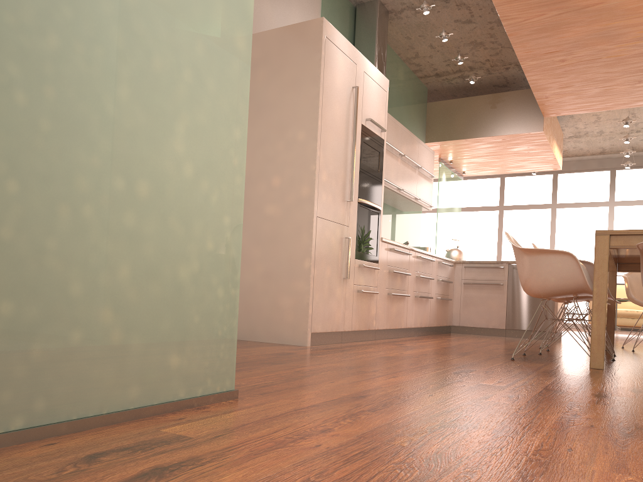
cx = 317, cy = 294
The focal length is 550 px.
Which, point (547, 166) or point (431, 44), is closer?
point (431, 44)

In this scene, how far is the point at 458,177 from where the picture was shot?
9457 millimetres

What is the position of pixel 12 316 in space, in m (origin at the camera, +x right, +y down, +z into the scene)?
(-0.61, 0.04, 1.10)

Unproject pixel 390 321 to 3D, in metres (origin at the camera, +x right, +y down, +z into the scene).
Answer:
(0.67, 0.25, 5.08)

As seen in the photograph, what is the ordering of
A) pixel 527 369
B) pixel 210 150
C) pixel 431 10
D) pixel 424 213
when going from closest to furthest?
1. pixel 210 150
2. pixel 527 369
3. pixel 431 10
4. pixel 424 213

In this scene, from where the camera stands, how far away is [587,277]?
3834mm

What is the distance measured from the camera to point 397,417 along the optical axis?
1.57 meters

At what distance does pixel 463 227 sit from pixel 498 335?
581 cm

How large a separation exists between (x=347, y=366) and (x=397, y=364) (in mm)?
362

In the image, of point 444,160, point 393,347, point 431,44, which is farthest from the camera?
point 444,160

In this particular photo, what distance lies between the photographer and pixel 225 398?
5.50 ft

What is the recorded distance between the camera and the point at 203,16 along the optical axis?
1.54 meters

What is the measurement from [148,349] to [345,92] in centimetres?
325

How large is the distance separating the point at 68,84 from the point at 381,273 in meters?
3.85

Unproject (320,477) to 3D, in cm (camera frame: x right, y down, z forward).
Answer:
(1, 33, 100)

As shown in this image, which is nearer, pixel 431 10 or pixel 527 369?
pixel 527 369

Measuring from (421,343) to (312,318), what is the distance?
1.25 meters

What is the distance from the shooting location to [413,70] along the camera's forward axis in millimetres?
7268

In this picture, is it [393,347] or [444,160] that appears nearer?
[393,347]

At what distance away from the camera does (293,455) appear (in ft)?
3.71

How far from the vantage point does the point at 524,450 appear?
1265mm

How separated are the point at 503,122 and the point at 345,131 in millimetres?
4002

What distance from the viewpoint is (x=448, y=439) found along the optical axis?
1.33m
